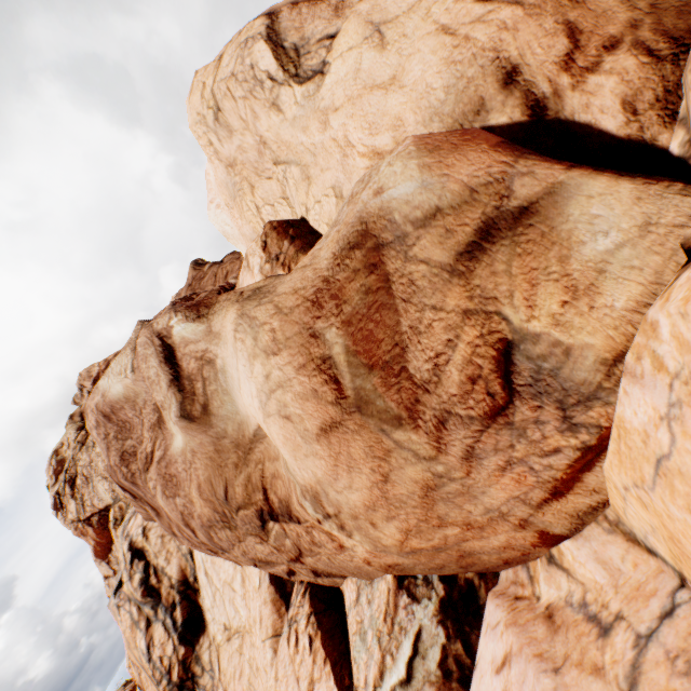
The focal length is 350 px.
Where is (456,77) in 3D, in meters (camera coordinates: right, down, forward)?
(2.20, -5.34, 6.88)

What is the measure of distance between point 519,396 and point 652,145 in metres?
4.81

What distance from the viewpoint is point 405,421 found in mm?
5418

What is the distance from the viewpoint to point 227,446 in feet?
28.1

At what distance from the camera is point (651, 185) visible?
15.2ft

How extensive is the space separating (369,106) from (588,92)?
4614 mm

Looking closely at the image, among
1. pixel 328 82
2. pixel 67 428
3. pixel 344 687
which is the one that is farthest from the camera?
pixel 67 428

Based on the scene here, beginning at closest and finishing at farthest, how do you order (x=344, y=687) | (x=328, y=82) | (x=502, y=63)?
(x=502, y=63)
(x=344, y=687)
(x=328, y=82)

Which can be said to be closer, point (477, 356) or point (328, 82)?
point (477, 356)

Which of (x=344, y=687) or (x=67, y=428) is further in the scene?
(x=67, y=428)

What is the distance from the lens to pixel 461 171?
566cm

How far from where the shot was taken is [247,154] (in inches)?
488

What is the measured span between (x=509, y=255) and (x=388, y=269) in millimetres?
1986

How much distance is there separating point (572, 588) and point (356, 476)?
376 centimetres

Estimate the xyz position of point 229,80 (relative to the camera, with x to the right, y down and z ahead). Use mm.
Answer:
(-3829, -8745, 11398)

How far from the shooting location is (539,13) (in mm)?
6160

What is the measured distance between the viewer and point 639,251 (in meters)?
4.52

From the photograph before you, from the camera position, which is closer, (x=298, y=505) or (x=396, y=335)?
(x=396, y=335)

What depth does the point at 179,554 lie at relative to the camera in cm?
1371

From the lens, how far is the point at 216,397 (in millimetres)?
8641

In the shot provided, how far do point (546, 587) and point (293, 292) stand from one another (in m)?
6.78

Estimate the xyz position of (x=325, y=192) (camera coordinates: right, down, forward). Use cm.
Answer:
(-56, -430, 973)

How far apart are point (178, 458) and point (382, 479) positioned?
6.85m
